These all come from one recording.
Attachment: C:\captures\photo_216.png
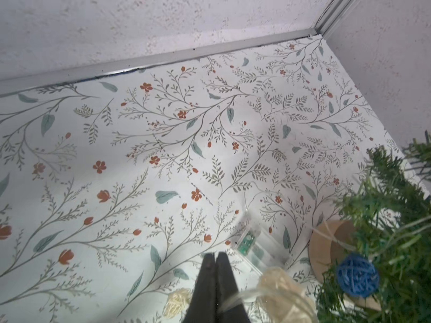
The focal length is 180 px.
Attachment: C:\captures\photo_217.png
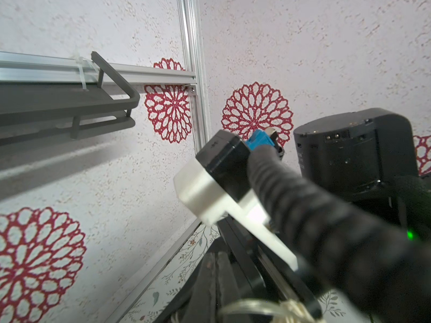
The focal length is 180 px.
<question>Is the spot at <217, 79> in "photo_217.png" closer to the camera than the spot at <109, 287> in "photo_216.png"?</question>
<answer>no</answer>
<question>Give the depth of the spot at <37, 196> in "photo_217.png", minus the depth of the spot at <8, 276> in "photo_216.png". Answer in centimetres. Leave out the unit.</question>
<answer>6.0</answer>
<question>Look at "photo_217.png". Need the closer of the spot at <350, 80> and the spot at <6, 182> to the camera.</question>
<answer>spot at <6, 182></answer>
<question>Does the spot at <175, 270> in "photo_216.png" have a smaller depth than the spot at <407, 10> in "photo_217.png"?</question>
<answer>yes</answer>
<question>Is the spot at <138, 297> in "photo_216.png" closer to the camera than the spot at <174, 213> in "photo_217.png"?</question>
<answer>yes</answer>
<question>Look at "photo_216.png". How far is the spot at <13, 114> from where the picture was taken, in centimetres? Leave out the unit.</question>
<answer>25.0</answer>
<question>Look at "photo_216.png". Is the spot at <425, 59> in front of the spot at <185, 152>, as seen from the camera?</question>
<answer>no</answer>
